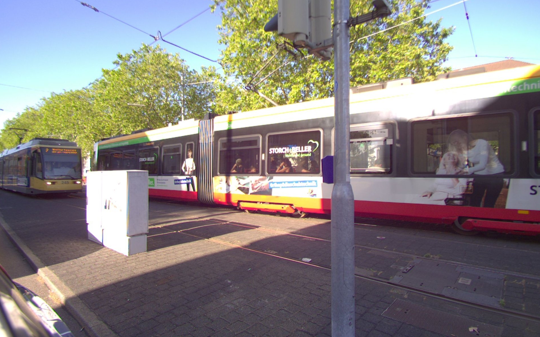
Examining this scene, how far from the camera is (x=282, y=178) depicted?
812 centimetres

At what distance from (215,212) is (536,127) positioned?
906 cm

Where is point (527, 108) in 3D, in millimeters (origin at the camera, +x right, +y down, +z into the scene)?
(4797, -1083, 5336)

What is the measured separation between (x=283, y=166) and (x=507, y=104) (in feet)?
16.6

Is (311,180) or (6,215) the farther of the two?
(6,215)

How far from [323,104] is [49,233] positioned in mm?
7356

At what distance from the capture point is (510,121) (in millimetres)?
7201

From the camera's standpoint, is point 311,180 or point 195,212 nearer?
point 311,180

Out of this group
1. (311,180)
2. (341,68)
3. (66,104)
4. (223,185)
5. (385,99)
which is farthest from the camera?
(66,104)

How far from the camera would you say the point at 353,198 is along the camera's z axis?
23.0 ft

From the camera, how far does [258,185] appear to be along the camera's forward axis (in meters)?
8.59

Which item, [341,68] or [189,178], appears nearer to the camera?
[341,68]

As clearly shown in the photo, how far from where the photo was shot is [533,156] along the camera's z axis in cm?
517

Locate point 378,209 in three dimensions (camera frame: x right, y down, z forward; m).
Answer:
(2.55, 0.93, 6.69)

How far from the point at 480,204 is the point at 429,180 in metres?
0.98

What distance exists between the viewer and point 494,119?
720 centimetres

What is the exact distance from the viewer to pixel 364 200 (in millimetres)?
6853

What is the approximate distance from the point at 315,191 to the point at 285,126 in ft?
6.50

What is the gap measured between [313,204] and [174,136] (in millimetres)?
6728

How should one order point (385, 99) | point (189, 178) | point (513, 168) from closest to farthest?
point (513, 168) < point (385, 99) < point (189, 178)

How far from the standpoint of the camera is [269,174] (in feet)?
27.8

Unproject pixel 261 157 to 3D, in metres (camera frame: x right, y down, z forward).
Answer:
(-0.33, -0.44, 11.16)

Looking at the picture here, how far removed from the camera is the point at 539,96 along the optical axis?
5.13 metres
